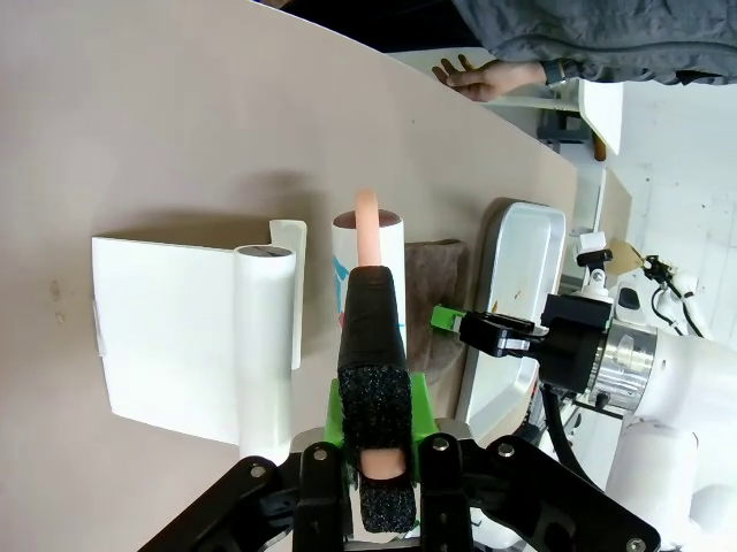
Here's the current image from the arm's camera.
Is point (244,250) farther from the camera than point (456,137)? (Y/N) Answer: N.
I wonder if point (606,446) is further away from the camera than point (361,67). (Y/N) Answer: Y.
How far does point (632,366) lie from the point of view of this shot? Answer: Its depth is about 30.7 cm.
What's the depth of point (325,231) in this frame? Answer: Around 29.8 cm.
